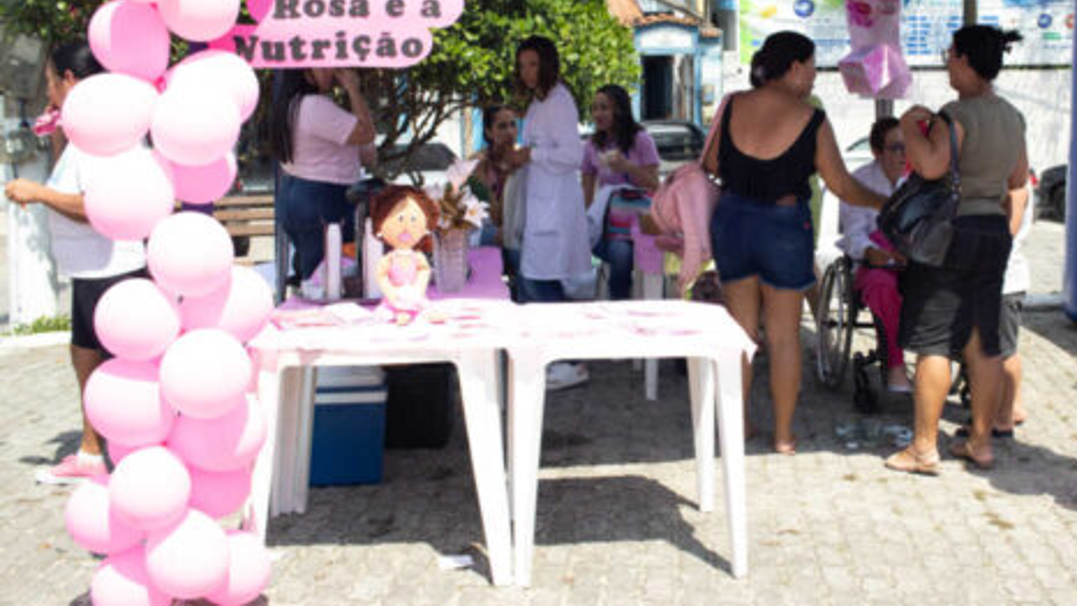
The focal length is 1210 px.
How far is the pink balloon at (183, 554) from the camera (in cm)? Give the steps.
Edges: (189, 509), (189, 599)
True size ~ 25.1 cm
Size in the image = 599 - 509 = 90 px
Distance from the camera = focal length * true size / size in the image = 1210 * 25.1 / 90 = 337.5 cm
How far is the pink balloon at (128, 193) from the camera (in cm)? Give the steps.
Edges: (137, 147), (137, 241)
True size ~ 25.4 cm
Size in the image = 241 - 147 = 94 px
Distance from the camera = focal length * true size / size in the image = 1210 * 25.4 / 94 = 327.0 cm
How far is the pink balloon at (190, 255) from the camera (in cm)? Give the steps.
Edges: (147, 256), (235, 256)
True size ~ 24.1 cm
Size in the image = 235 - 147 = 88 px
Distance from the camera = focal length * true size / size in the image = 1210 * 24.1 / 88 = 331.4 cm
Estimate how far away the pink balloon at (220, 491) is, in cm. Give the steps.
Edges: (190, 494), (248, 494)
True size ~ 16.8 cm
Size in the image = 248 - 190 = 58 px
Distance from the camera = focal length * true size / size in the image = 1210 * 16.8 / 58 = 350.5 cm
